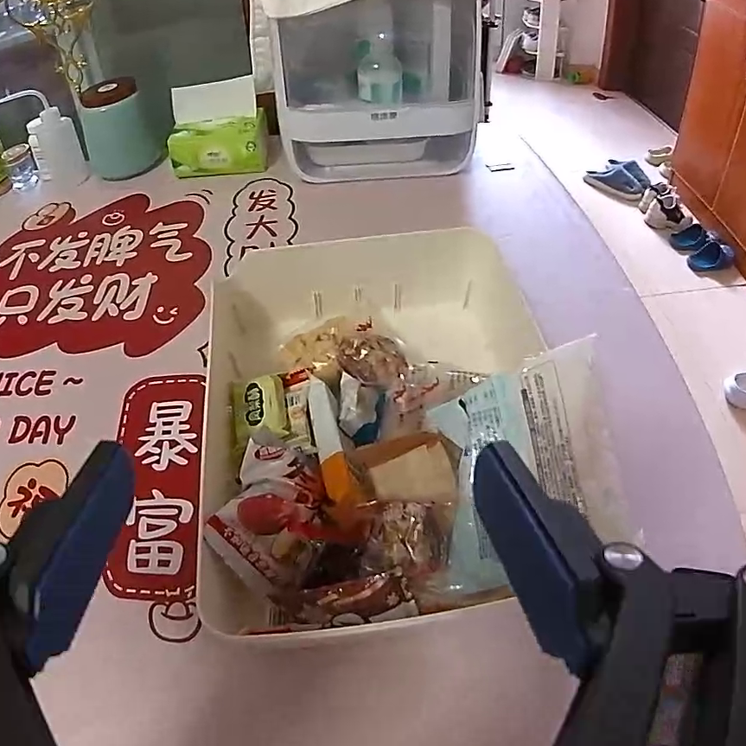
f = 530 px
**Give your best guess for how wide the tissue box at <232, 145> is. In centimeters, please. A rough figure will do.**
Approx. 8cm.

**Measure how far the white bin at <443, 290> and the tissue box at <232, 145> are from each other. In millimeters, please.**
Approx. 365mm.

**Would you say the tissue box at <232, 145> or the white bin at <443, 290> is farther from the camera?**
The tissue box.

